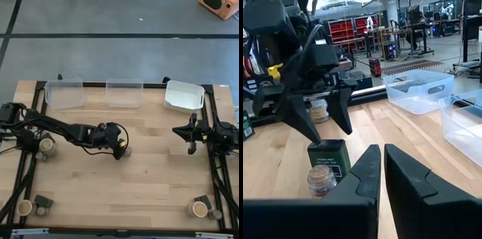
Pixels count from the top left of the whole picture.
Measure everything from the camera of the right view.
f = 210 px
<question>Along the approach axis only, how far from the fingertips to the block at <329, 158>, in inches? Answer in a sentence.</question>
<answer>Only counting the approach direction, the block at <329, 158> is forward of the fingertip plane by 7.5 inches.</answer>
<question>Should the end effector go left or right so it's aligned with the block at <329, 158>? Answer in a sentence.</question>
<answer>Horizontally, the block at <329, 158> is offset from the gripper to the left.</answer>
